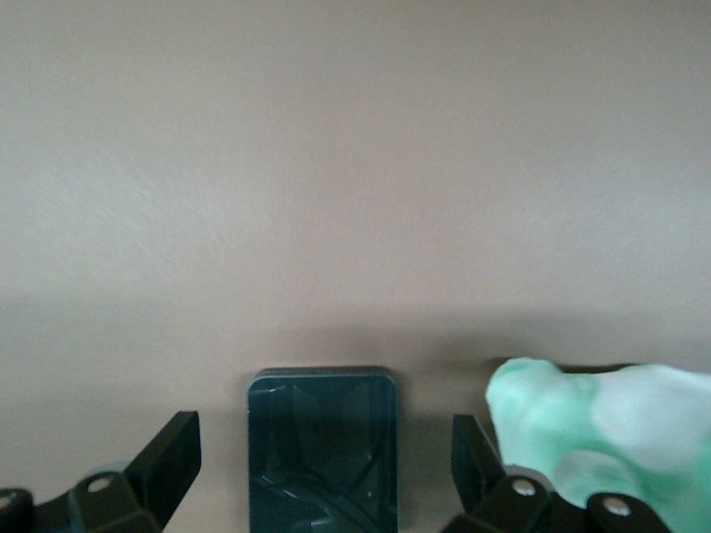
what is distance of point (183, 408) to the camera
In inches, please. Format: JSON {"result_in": 8.4}
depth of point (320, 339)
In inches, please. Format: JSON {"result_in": 8.5}
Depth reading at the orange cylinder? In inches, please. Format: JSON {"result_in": null}
